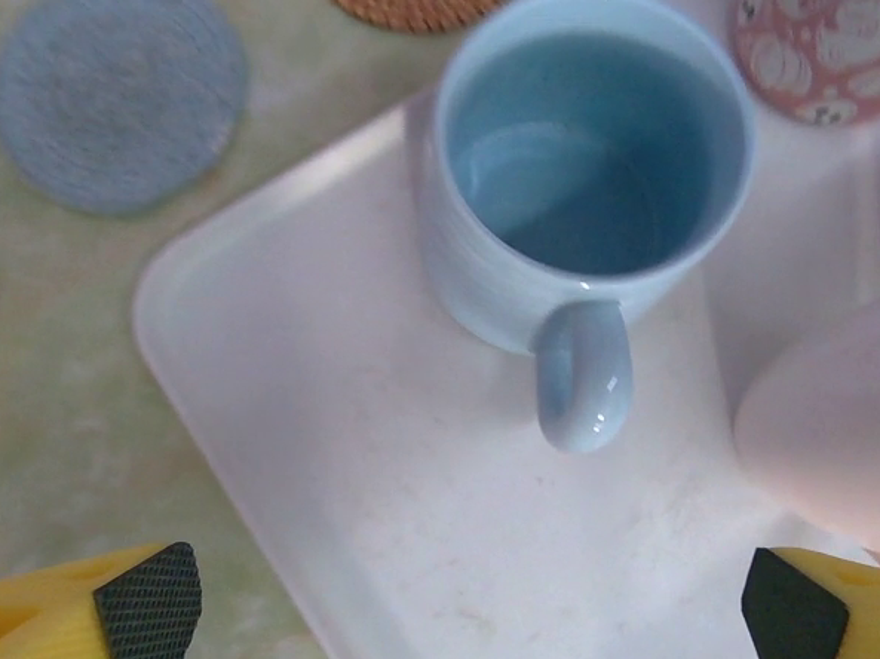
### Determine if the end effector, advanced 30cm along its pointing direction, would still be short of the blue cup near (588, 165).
Nope.

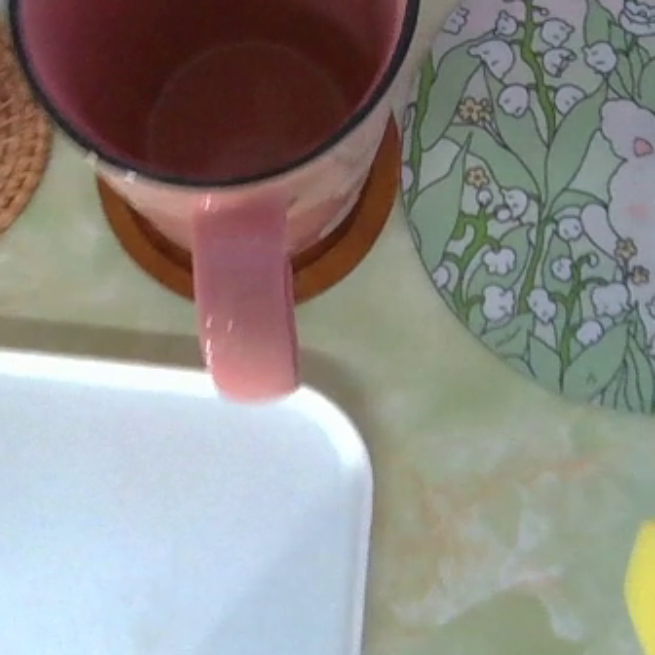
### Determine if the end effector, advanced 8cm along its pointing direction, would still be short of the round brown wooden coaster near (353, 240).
Yep.

